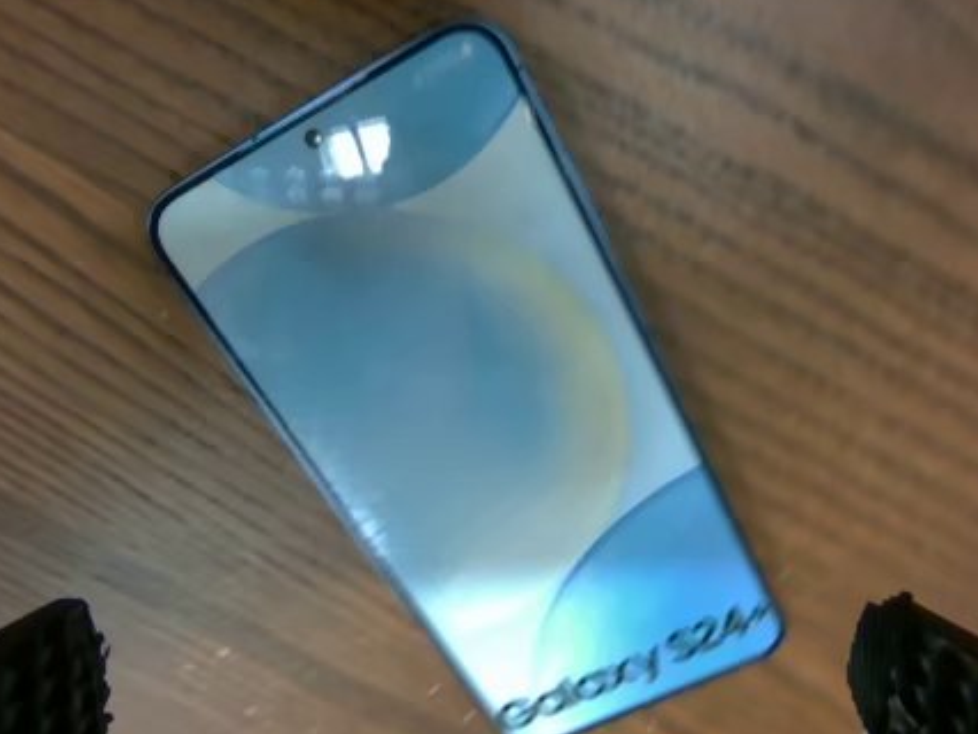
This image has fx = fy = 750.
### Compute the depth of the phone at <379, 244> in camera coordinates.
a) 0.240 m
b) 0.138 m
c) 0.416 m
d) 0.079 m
b) 0.138 m

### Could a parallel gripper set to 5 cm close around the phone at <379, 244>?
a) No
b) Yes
a) No

